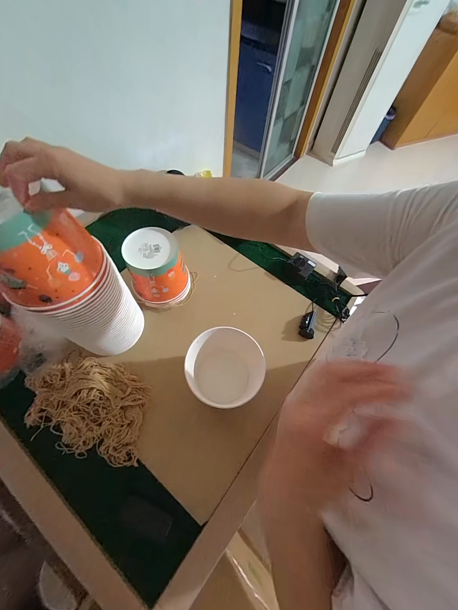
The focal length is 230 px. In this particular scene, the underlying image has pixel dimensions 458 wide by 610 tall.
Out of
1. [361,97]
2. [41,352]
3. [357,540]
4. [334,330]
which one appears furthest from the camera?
[361,97]

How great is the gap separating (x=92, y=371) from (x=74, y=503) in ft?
0.82

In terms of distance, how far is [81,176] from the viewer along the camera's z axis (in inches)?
9.77

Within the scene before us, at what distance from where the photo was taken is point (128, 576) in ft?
1.36

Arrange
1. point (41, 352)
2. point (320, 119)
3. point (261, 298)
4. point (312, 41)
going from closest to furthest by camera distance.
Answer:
1. point (41, 352)
2. point (261, 298)
3. point (312, 41)
4. point (320, 119)

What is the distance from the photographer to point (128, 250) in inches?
21.27

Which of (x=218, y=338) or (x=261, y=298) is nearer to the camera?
(x=218, y=338)

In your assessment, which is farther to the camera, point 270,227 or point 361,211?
point 270,227

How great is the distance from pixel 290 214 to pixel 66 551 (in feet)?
2.31

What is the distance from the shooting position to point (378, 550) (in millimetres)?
177

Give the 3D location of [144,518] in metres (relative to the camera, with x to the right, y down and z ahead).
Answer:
(-0.166, 0.419, 0.452)

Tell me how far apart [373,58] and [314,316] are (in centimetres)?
233.1

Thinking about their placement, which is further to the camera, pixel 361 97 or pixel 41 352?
pixel 361 97

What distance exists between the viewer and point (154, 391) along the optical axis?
555 mm

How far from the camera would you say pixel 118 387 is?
53.0 cm

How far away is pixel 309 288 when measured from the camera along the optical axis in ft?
2.44

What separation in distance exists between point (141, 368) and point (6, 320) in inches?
12.10

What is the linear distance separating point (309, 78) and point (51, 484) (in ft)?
8.49

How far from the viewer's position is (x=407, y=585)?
0.15m

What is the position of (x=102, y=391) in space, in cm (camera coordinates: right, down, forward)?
(-28.4, 19.5, 51.8)

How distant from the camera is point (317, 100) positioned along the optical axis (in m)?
2.01

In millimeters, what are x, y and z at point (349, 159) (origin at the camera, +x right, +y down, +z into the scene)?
(1210, -1461, 2307)

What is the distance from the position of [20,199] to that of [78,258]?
0.09 m
